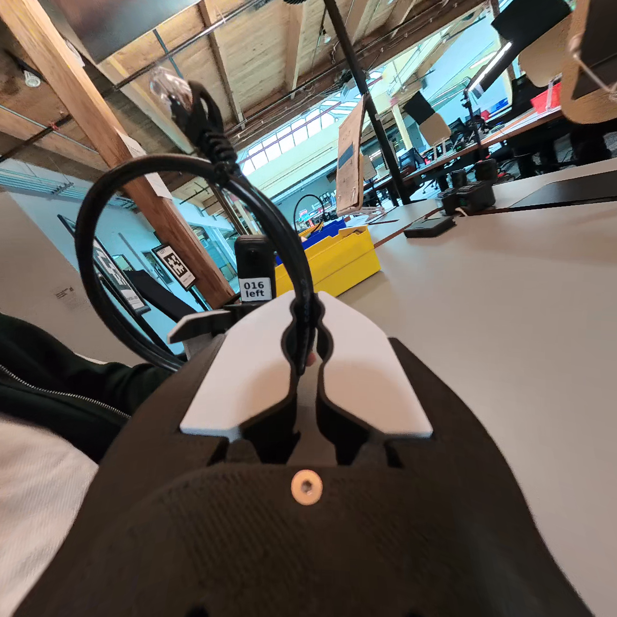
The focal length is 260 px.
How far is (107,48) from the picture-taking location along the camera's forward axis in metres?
1.644

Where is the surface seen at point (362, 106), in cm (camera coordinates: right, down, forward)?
(23.2, -87.2, 111.6)

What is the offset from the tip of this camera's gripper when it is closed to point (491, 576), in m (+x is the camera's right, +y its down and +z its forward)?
(0.029, 0.049, -0.105)

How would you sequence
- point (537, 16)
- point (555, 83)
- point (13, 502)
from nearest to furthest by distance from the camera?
1. point (13, 502)
2. point (537, 16)
3. point (555, 83)

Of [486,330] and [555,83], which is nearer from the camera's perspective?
[486,330]

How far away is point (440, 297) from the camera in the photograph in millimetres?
352

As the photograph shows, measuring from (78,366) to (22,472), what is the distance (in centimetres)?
15.0

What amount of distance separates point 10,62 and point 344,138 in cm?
345.5

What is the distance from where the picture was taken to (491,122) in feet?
10.783

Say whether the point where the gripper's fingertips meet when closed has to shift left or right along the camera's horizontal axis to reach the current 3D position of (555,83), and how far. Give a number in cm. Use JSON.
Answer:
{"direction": "right", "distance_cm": 136.8}

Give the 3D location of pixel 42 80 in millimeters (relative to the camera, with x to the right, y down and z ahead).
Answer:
(-2611, -2235, 2541)

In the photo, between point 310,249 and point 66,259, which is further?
point 66,259

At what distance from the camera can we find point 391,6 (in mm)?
4653

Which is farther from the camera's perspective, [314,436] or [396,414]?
[314,436]

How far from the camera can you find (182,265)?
5.660 feet

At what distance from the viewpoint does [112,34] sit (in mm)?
1632

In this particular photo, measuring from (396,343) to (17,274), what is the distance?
4533mm

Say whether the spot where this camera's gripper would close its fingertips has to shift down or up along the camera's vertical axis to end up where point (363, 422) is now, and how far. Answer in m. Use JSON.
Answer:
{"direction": "down", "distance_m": 0.037}

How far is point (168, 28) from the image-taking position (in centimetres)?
286.1

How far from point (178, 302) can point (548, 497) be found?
1.390 m

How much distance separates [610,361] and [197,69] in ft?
17.015

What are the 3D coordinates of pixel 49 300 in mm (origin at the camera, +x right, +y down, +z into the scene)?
(-3154, -96, 3154)

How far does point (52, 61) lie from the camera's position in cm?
145.0

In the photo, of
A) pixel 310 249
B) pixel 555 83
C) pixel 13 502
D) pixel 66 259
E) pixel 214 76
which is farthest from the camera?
pixel 214 76

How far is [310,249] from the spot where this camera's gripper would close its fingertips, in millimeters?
596

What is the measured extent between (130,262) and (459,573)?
5.403 meters

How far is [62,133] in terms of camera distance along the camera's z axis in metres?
3.319
